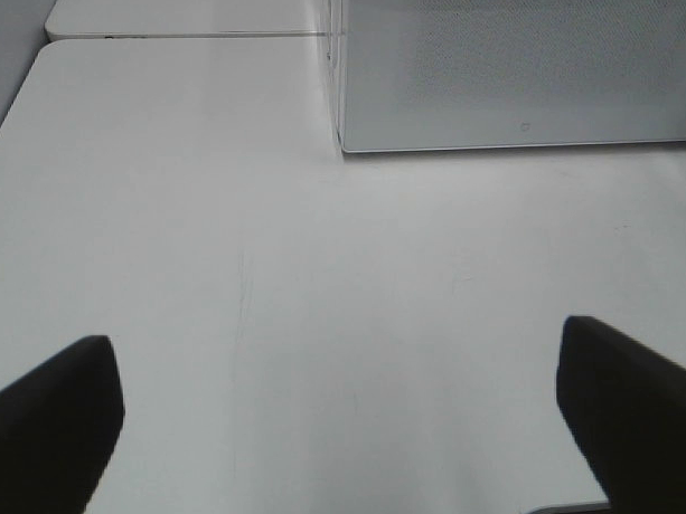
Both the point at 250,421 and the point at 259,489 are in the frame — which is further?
the point at 250,421

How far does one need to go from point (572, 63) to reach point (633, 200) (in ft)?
0.466

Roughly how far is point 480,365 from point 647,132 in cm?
31.7

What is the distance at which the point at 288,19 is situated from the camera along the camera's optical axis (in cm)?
72.1

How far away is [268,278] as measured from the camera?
0.460m

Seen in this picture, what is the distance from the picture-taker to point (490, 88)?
49.2cm

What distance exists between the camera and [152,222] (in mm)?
498

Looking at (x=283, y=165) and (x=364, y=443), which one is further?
(x=283, y=165)

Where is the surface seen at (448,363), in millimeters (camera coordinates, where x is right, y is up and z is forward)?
(78, -79, 413)

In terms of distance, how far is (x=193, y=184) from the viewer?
20.80 inches

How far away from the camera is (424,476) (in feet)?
1.192

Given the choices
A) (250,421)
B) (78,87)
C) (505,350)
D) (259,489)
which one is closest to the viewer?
(259,489)

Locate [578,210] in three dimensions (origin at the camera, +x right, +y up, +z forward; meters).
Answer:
(0.216, 0.043, 0.509)

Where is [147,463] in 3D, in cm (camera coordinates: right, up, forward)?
(-12.7, -13.4, 36.9)

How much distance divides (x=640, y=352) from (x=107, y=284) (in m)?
0.431

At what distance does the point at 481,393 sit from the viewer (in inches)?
15.69

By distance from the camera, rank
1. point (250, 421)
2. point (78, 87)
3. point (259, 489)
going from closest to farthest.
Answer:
point (259, 489), point (250, 421), point (78, 87)

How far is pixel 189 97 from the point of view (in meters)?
0.614

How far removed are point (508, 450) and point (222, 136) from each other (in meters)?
0.399

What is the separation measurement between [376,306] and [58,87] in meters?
0.458

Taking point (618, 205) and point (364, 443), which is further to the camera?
point (618, 205)

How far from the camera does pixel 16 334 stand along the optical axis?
42.6 cm

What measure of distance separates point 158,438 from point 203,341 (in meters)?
0.075
